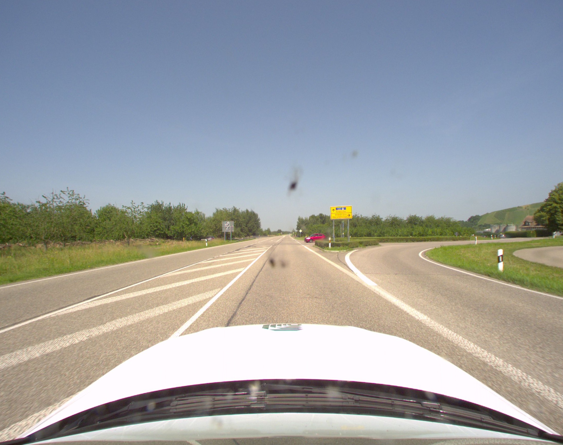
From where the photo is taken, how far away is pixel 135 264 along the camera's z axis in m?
13.1

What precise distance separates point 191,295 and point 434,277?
765 cm

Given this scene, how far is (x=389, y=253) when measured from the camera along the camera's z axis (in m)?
17.3

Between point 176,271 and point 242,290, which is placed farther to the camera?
point 176,271

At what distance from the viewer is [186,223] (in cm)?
4695

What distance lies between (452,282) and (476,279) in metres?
1.10

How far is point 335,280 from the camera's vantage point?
7648mm

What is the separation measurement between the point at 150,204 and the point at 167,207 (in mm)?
4119

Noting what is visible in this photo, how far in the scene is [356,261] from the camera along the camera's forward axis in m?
13.0

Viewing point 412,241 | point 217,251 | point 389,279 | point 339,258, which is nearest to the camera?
point 389,279

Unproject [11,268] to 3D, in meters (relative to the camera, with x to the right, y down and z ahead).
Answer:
(-12.26, 2.05, 10.71)

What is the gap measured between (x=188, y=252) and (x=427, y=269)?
1834 cm

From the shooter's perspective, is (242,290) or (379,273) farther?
(379,273)

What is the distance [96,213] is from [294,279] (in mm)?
50259

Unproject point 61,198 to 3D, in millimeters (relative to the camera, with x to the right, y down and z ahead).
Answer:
(-28171, -2964, 30590)

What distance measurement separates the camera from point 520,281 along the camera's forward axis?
23.5 feet

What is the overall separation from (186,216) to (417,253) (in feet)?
136

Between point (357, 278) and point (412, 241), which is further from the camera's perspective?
point (412, 241)

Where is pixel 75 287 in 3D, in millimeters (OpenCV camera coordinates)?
(-6353, 1970, 7263)

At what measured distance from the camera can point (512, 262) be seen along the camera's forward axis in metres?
13.3

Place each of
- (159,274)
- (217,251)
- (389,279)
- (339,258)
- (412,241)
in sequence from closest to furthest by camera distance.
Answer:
(389,279) → (159,274) → (339,258) → (217,251) → (412,241)

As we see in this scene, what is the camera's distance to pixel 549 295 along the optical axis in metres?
5.74

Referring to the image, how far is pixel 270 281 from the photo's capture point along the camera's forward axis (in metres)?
7.69
